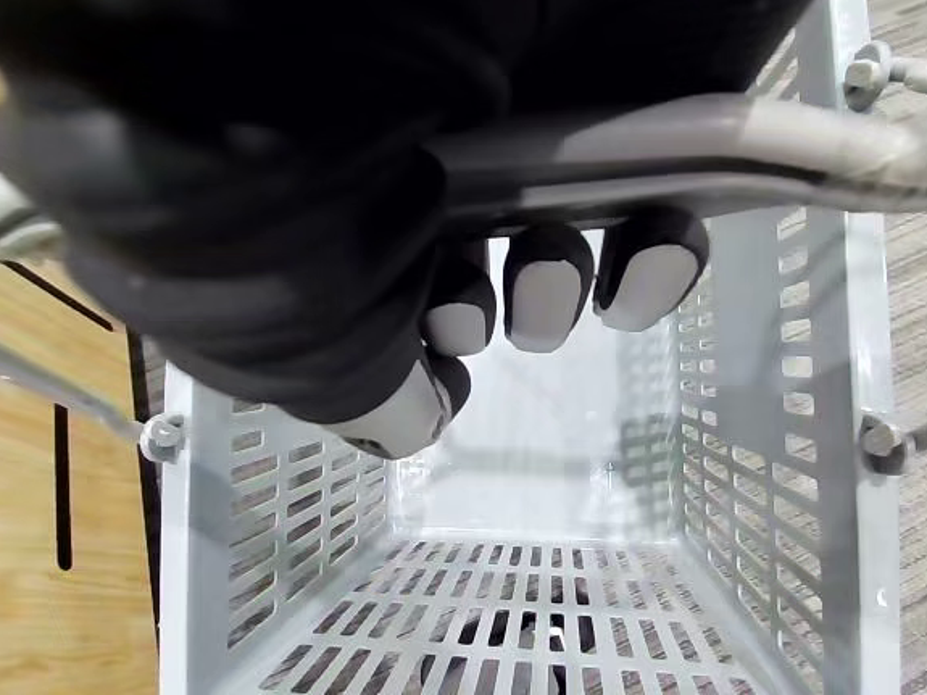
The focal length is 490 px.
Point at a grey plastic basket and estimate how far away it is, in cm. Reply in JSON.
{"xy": [648, 510], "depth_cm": 34.6}
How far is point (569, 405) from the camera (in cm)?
36.0
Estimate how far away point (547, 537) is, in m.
0.352
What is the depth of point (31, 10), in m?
0.036
